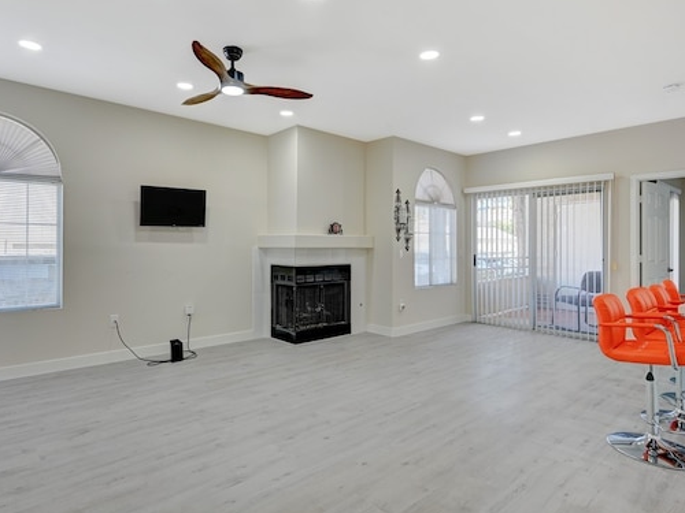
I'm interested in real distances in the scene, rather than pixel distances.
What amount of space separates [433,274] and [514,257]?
47.0 inches

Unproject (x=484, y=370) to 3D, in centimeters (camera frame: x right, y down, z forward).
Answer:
(140, 113, 452)

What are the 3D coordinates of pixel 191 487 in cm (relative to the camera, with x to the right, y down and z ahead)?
(-79, 120, 226)

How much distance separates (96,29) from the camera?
116 inches

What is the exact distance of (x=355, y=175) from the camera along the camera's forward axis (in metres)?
6.38

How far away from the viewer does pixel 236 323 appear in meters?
5.61

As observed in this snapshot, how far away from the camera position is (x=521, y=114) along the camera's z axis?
5.09 m

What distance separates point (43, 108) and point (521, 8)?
13.9 feet

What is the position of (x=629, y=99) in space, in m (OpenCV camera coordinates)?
(2.91, -1.61, 4.63)

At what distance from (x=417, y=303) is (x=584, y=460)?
3.84 metres

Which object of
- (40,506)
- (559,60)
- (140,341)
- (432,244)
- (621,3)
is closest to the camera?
(40,506)

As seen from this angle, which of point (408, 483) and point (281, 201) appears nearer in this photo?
point (408, 483)

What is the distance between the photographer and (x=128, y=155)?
15.2ft

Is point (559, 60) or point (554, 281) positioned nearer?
point (559, 60)

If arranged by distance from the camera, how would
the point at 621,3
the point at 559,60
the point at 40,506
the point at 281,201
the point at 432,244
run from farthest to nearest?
the point at 432,244
the point at 281,201
the point at 559,60
the point at 621,3
the point at 40,506

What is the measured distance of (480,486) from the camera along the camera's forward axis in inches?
93.3

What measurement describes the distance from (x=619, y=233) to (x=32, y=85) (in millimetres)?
6897

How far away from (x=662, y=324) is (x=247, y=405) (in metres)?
2.84

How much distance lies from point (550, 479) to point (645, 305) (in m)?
1.78

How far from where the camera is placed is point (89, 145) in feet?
14.3

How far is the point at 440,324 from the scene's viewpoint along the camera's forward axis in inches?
271

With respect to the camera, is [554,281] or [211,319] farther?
[554,281]

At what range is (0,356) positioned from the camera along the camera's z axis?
385 cm
